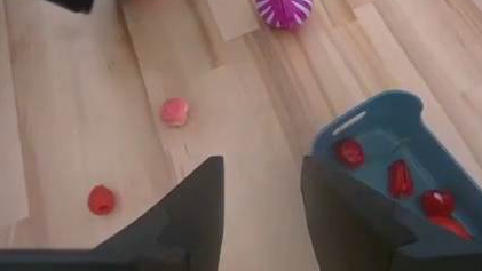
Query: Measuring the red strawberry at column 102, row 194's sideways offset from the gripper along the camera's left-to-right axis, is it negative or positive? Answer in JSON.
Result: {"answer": "negative"}
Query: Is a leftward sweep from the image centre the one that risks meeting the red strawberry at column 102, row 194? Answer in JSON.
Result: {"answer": "yes"}
